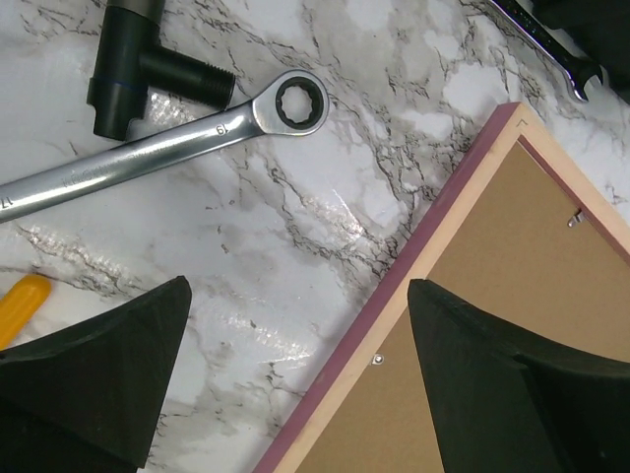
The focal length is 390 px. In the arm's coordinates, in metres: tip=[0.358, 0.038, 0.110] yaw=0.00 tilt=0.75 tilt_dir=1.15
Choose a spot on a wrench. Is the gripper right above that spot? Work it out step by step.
Wrench: at (261, 115)
Where the gripper would land: (253, 242)
Error right in the image: about 0.005 m
Error up in the image: about 0.073 m
Image right, in the arm's axes = (cos(yaw), sin(yaw)) = (cos(0.00), sin(0.00)) = (1.000, 0.000)
Image up, in the arm's axes = (-sin(yaw), cos(yaw)) = (0.000, 1.000)
Move = error right * image right + error up * image up = 0.005 * (1.000, 0.000) + 0.073 * (0.000, 1.000) = (0.005, 0.073) m
Target = tip + move = (0.358, 0.038) + (0.005, 0.073) = (0.363, 0.111) m
Length of the move = sqrt(0.005^2 + 0.073^2) = 0.073 m
Lined up (within 0.02 m)? 0.073 >= 0.02, so no
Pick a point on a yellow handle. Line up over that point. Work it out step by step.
Yellow handle: at (27, 296)
Where the gripper would land: (253, 242)
Error right in the image: about -0.117 m
Error up in the image: about -0.016 m
Image right, in the arm's axes = (cos(yaw), sin(yaw)) = (cos(0.00), sin(0.00)) = (1.000, 0.000)
Image up, in the arm's axes = (-sin(yaw), cos(yaw)) = (0.000, 1.000)
Move = error right * image right + error up * image up = -0.117 * (1.000, 0.000) + (-0.016) * (0.000, 1.000) = (-0.117, -0.016) m
Target = tip + move = (0.358, 0.038) + (-0.117, -0.016) = (0.241, 0.022) m
Length of the move = sqrt((-0.117)^2 + (-0.016)^2) = 0.118 m
Lined up before the move (within 0.02 m)? 0.118 >= 0.02, so no
